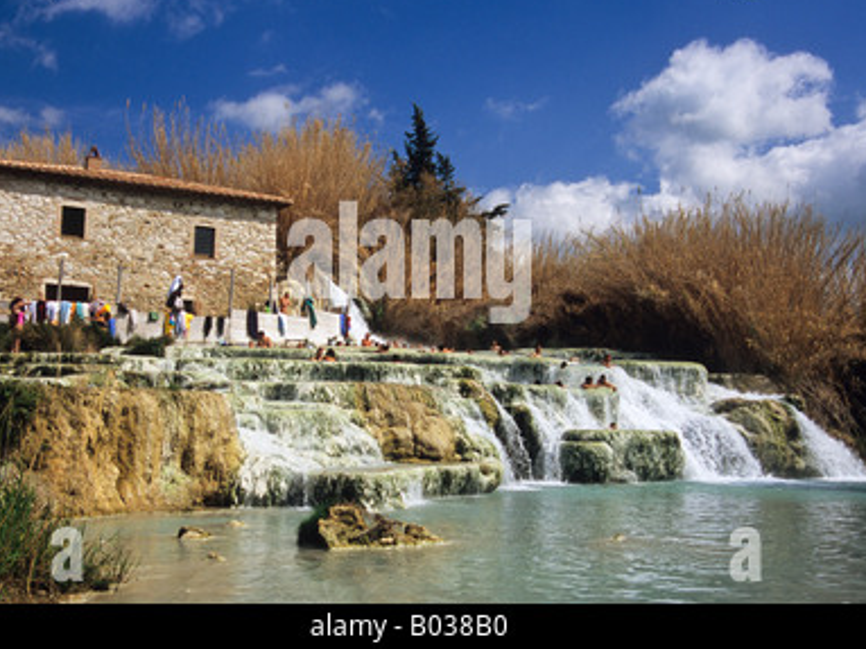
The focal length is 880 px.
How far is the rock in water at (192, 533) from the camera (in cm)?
725.0
